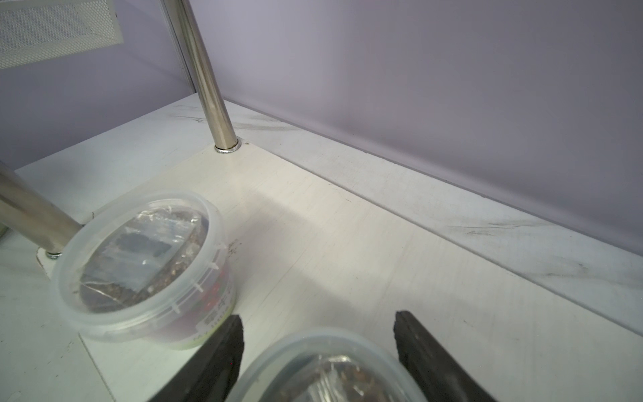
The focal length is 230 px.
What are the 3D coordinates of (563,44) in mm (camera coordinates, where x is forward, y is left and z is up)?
(216, -237, 136)

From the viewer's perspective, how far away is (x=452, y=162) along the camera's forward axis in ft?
1.113

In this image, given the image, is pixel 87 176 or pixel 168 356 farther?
pixel 87 176

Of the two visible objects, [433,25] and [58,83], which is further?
[58,83]

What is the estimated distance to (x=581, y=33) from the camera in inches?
8.11

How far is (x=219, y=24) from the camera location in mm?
448

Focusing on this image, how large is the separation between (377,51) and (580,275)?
0.332 metres

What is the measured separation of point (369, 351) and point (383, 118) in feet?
1.132

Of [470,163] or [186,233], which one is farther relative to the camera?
[470,163]

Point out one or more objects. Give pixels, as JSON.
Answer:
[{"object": "clear-lidded seed container", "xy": [327, 369]}]

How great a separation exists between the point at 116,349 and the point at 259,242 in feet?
0.327

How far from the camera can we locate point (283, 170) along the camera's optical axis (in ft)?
0.789

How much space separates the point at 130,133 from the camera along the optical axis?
1.371 ft

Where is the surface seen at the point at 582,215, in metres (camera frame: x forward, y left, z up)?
(0.283, -0.334, -0.023)

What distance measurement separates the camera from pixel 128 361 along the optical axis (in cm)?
12.8

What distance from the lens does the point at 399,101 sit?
1.094ft

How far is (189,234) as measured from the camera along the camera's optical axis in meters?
0.111

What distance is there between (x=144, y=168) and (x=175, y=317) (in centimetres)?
34.2
